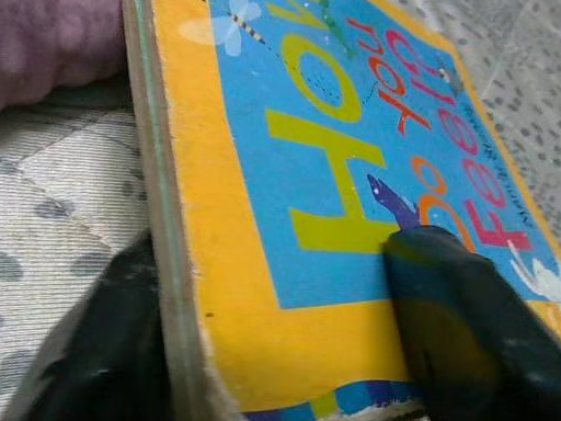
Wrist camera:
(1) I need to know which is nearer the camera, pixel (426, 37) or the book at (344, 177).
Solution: book at (344, 177)
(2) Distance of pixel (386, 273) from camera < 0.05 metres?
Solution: no
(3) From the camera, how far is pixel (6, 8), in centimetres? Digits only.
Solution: 8.0
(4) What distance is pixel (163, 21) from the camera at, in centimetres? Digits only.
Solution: 9.1
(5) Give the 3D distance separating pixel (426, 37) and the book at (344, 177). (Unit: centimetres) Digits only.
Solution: 15.0
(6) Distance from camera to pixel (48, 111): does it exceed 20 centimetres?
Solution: no
